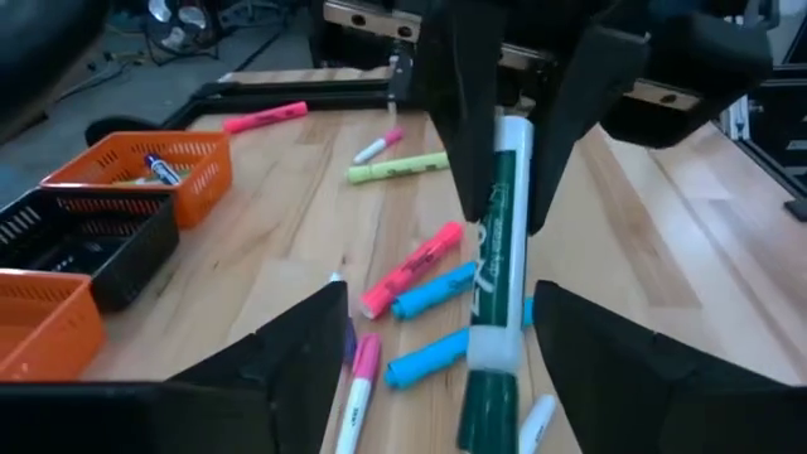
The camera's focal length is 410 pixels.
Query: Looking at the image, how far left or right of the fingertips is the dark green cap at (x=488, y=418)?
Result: Right by 1.3 centimetres.
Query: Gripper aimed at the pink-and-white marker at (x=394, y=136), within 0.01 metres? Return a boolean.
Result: False
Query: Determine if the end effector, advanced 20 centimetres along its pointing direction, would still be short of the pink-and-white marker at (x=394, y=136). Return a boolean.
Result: True
